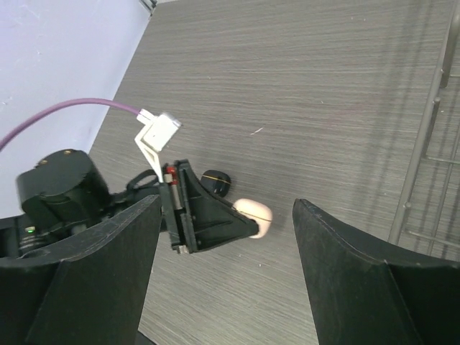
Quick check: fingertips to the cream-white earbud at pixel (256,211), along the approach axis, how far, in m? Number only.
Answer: 0.103
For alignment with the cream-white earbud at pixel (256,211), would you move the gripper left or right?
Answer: right
